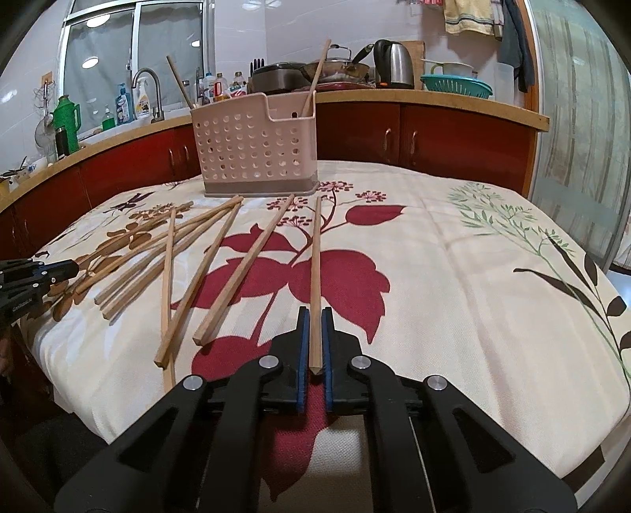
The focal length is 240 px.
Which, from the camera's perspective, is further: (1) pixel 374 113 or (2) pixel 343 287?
(1) pixel 374 113

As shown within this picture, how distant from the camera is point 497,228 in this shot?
9.09 inches

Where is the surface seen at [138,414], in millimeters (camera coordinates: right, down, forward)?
(-93, 84, 81)

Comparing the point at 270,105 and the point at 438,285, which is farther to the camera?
the point at 270,105

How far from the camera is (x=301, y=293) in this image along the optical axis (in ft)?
0.537

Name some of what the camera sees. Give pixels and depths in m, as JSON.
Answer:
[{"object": "kettle", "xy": [394, 65], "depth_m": 0.626}, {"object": "green colander", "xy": [455, 85], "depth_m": 0.610}]

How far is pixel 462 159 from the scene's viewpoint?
1.735ft

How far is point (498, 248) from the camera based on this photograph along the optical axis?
0.639ft

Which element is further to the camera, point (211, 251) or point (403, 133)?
point (403, 133)

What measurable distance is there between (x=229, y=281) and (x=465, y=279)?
0.580 ft

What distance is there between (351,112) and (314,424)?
792 mm

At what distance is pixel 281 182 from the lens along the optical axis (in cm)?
32.2

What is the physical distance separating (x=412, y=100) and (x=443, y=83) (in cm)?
32.2

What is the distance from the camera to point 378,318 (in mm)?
140

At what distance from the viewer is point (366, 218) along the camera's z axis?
0.255 meters

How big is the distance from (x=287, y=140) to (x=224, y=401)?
11.65 inches

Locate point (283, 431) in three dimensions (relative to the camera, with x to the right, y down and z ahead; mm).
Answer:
(-14, 77, 84)

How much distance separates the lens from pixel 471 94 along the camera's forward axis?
604 mm
